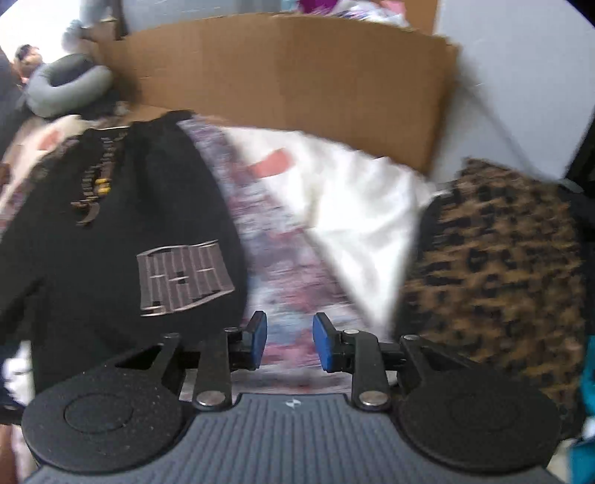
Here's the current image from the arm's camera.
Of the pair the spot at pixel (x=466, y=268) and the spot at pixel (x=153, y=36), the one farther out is the spot at pixel (x=153, y=36).
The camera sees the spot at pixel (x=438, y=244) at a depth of 19.6 centimeters.
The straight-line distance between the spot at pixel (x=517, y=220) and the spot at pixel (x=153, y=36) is 70.2 centimeters.
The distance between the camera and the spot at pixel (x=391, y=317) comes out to 21.7 centimeters.
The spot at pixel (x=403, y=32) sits 19.2 centimeters from the camera.
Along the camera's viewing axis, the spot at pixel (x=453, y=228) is 19.4 centimeters out.
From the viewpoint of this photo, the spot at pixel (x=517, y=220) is 18.2 centimeters away.
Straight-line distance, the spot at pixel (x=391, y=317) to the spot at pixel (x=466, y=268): 7.6 centimeters.
